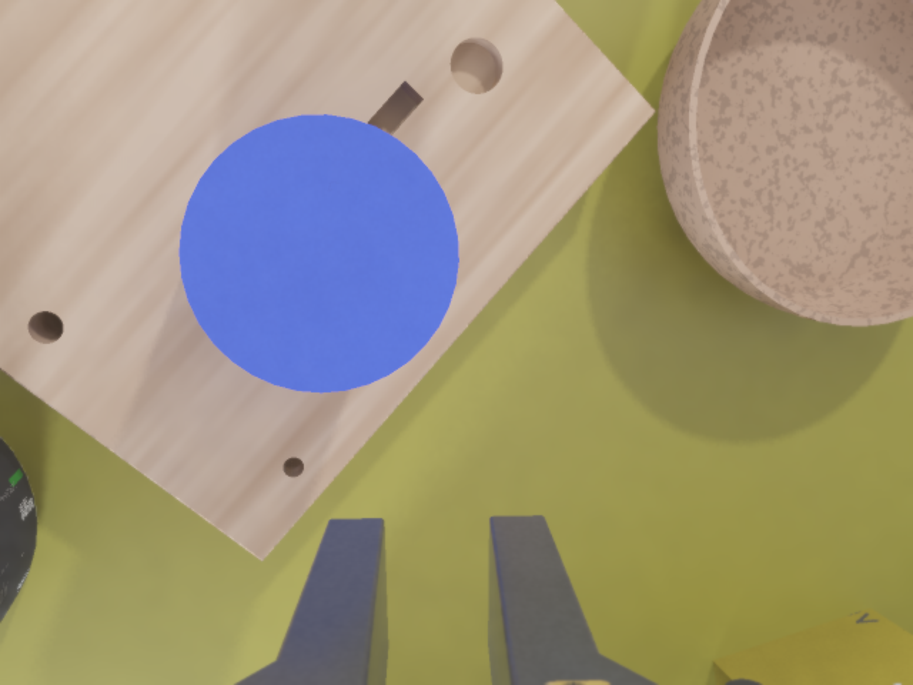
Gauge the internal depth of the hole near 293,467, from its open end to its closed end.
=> 0.8 centimeters
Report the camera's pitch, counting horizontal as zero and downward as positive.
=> 74°
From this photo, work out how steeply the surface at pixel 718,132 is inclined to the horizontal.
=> 0°
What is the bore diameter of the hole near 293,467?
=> 0.5 centimeters
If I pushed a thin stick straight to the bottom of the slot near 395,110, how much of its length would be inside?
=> 0.9 centimeters
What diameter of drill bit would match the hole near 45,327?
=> 0.7 centimeters
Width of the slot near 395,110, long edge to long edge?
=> 0.6 centimeters
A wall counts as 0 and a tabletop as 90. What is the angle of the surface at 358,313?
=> 90°
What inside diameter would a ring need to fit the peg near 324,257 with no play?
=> 4.4 centimeters
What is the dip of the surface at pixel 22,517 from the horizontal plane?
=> 90°
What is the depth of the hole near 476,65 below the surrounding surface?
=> 0.6 centimeters
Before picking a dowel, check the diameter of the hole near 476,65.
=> 1.3 centimeters
